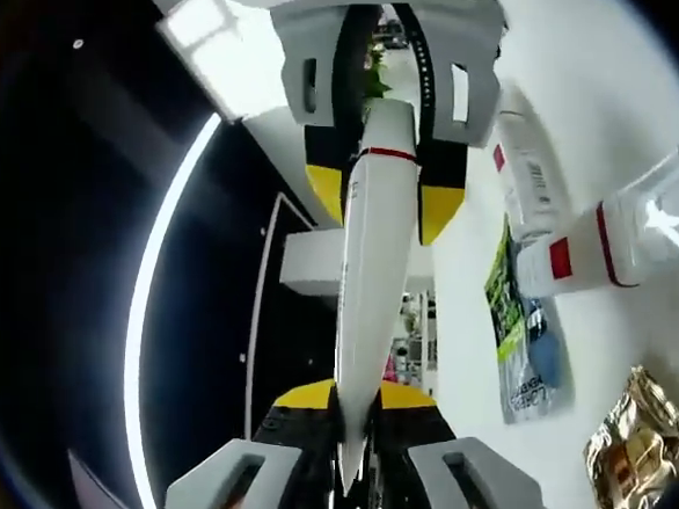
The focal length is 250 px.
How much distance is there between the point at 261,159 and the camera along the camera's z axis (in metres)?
2.962

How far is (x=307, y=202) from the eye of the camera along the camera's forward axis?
3.933m

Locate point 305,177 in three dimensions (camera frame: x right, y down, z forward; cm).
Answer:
(-49.1, -109.7, 337.7)

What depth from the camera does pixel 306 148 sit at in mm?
115

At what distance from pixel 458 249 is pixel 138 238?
2234 millimetres

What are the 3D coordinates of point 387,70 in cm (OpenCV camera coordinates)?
(16.4, -66.8, 68.8)

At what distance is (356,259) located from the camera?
0.285 feet

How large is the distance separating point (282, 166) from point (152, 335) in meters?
2.585

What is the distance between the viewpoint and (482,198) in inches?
9.86

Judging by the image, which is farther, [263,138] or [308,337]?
[308,337]

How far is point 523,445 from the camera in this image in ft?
0.332

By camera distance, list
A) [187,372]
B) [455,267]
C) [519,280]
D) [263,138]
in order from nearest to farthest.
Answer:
1. [519,280]
2. [455,267]
3. [187,372]
4. [263,138]

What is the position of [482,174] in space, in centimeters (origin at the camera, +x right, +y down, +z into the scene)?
(16.3, -9.5, 23.8)

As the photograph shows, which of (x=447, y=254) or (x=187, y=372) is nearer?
(x=447, y=254)

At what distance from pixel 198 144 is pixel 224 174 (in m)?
0.666

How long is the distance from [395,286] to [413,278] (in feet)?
9.240

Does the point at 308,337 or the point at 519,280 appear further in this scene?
the point at 308,337

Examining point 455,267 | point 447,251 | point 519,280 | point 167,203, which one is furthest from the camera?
point 167,203

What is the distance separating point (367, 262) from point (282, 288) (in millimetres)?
3474

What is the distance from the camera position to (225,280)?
2.480 meters

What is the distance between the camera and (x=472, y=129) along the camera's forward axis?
7.8cm

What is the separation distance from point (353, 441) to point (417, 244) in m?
2.881

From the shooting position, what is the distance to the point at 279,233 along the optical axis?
3475mm
